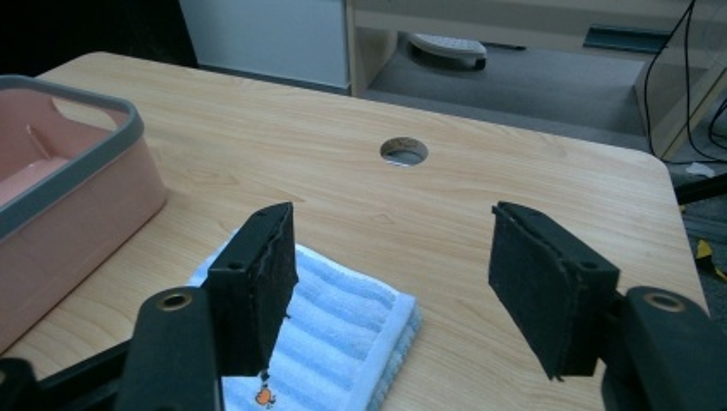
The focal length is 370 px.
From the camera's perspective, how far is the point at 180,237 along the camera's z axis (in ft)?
1.019

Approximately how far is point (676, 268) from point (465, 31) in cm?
116.5

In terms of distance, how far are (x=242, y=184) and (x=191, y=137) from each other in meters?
0.109

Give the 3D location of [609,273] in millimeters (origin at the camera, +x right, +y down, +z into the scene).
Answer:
(44, 12, 65)

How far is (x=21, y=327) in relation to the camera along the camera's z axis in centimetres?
24.6

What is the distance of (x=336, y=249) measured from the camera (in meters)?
0.298

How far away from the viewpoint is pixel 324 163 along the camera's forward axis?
375mm

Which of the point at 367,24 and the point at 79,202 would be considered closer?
the point at 79,202

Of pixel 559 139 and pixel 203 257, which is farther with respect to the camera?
pixel 559 139

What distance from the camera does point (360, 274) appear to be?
10.14 inches

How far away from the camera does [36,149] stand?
1.234 ft

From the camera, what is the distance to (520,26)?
3.855ft

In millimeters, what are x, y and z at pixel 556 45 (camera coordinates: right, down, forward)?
(611, -504, 1168)

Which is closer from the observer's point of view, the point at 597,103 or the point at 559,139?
the point at 559,139

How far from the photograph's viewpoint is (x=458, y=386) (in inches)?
8.74

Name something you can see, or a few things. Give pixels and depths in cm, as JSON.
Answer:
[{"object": "basin", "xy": [81, 201], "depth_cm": 25.6}]

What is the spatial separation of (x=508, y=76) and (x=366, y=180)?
1587 millimetres

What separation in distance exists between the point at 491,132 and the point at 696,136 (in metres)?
1.448
